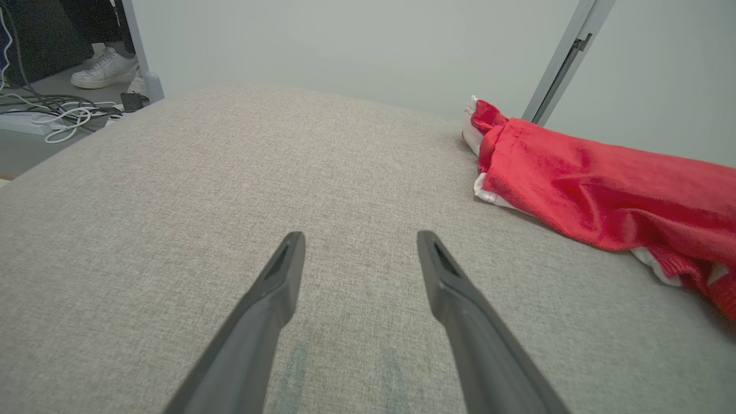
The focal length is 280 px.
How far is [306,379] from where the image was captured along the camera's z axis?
0.136 m

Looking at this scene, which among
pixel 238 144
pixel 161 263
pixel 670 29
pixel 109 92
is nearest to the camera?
pixel 161 263

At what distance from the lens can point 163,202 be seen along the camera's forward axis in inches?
7.89

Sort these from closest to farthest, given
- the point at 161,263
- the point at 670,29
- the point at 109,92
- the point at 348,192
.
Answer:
the point at 161,263, the point at 348,192, the point at 670,29, the point at 109,92

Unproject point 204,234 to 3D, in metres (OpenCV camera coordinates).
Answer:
(-0.107, 0.010, 0.183)

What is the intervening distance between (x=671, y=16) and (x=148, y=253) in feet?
3.055

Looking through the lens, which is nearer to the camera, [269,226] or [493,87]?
[269,226]

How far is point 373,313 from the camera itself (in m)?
0.161

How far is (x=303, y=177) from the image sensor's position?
0.779ft

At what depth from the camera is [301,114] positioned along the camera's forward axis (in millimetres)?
338

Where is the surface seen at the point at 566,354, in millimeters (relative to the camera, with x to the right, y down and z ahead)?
(115, 78, 159)

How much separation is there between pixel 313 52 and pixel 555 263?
665 mm

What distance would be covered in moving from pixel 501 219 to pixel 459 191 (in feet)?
0.144

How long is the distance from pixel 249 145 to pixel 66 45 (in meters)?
1.466

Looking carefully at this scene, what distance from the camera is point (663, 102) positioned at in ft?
2.021

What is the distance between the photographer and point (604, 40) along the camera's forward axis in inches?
22.44

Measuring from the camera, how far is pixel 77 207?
7.46 inches

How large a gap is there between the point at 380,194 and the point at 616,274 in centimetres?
18.9

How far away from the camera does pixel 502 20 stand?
0.569m

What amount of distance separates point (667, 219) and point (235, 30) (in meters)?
0.812

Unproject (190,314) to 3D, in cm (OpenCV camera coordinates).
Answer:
(-9.4, 5.0, 14.8)

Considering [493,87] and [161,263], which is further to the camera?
[493,87]

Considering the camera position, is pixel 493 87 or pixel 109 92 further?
pixel 109 92
